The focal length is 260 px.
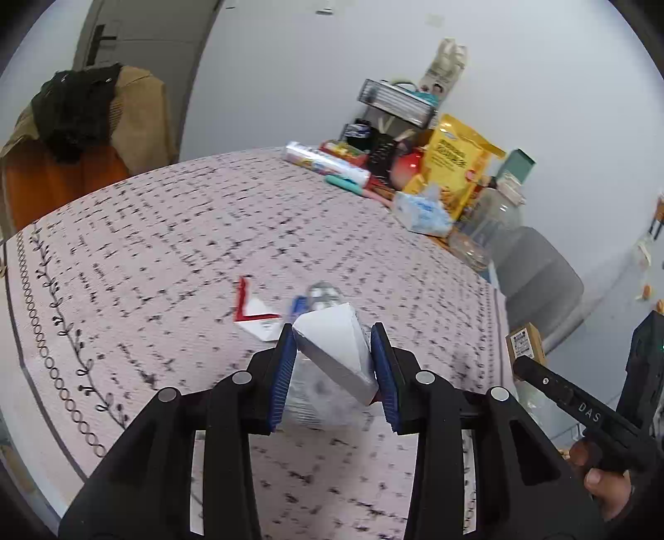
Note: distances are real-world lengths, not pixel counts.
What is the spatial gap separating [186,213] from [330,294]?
0.227 meters

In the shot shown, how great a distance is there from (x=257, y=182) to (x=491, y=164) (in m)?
0.838

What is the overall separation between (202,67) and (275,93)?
71.4cm

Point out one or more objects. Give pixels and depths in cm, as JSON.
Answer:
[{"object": "white folded carton", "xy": [336, 349], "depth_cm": 10.4}, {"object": "tablecloth", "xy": [166, 249], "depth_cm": 24.4}]

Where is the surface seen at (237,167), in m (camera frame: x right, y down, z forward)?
(-0.183, -0.192, 0.446)

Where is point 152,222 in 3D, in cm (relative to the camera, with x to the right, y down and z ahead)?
(-22.6, -5.5, 26.2)

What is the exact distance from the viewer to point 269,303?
254mm

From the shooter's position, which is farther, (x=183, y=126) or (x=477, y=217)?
(x=183, y=126)

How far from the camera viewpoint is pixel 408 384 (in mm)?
74

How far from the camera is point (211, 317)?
8.39 inches

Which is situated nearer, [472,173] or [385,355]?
[385,355]

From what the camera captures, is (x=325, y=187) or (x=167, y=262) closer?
(x=167, y=262)

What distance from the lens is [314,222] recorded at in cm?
40.1

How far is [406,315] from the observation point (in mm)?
324

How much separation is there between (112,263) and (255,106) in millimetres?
1247

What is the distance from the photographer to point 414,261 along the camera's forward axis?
0.440 m

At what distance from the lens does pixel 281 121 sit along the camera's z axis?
1089 mm

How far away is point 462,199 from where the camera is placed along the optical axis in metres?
0.650
